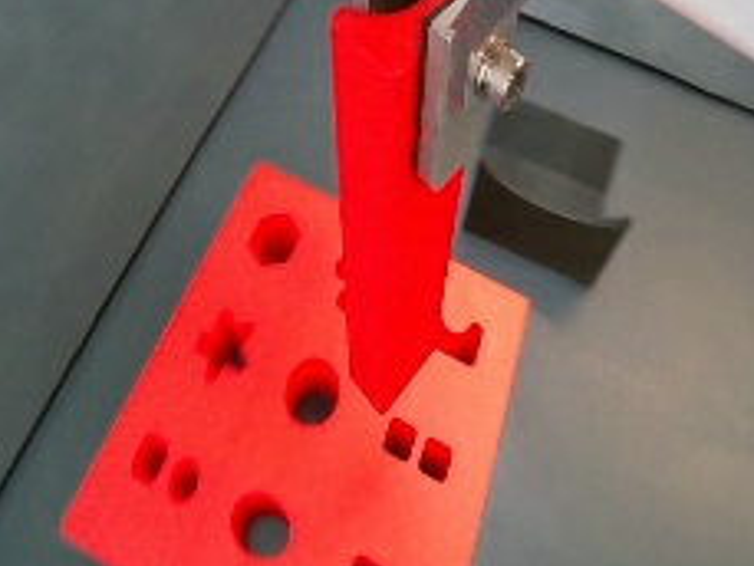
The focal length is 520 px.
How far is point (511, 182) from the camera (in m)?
0.477
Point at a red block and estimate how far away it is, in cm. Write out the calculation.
Pixel: (248, 416)
Edges: (152, 357), (476, 525)
Span in pixels = √((476 − 152)² + (525 − 357)²) = 365 px
Physical span ≈ 22.5 cm
Depth = focal length × physical span ÷ span in pixels = 520 × 22.5 ÷ 365 = 32.1 cm
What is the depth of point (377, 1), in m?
0.124
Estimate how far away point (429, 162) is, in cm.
13.8
